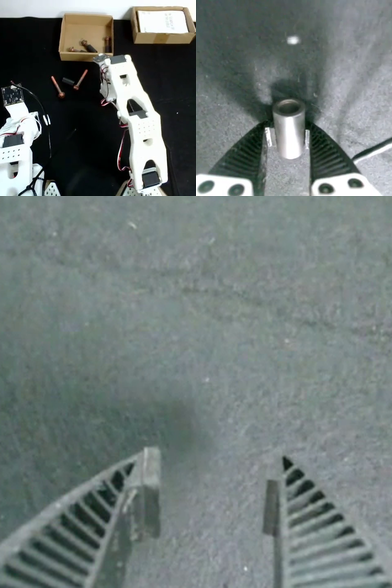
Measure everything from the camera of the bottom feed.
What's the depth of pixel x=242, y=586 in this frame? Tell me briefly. 149 mm, roughly.
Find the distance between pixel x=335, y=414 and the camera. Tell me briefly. Roughly 161 mm from the viewpoint.
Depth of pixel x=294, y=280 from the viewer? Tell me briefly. Around 172 mm.
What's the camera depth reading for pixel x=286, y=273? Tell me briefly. Pixel x=286, y=273 sits about 172 mm away.
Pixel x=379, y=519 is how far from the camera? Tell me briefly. I'd say 153 mm.
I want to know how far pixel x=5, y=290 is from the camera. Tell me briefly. It's roughly 172 mm from the lens.
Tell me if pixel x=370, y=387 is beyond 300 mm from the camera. Nope.
